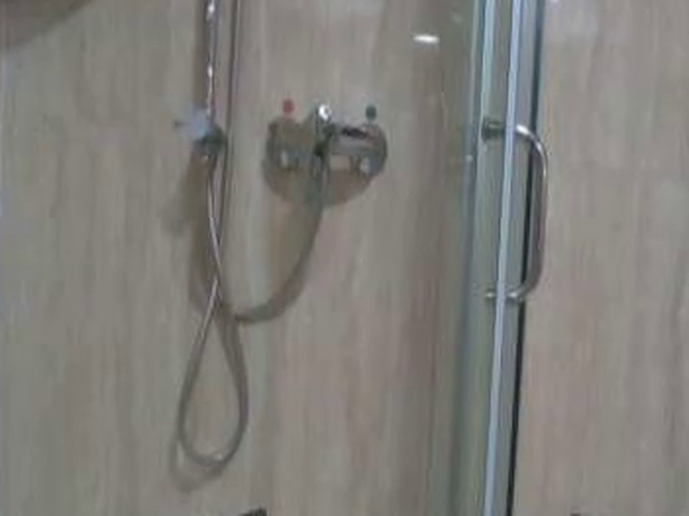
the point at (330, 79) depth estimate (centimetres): 116.3
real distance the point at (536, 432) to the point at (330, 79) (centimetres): 60.8
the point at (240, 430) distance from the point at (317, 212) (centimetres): 32.2
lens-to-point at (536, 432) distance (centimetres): 113.3
